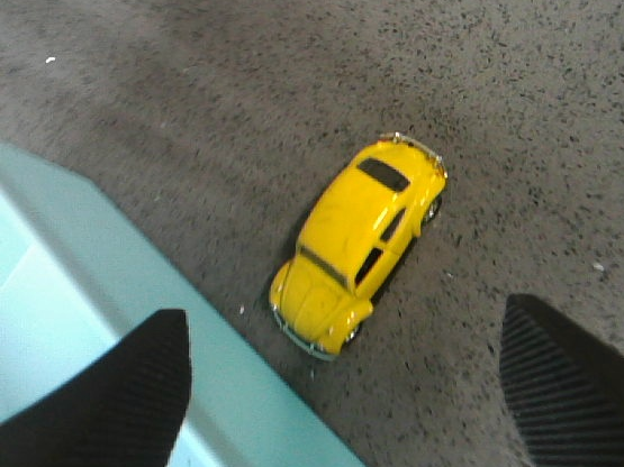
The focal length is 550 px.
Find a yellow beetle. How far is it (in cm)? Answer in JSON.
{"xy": [361, 226], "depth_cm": 24.5}
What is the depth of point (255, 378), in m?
0.26
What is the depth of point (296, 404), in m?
0.27
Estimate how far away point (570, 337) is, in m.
0.09
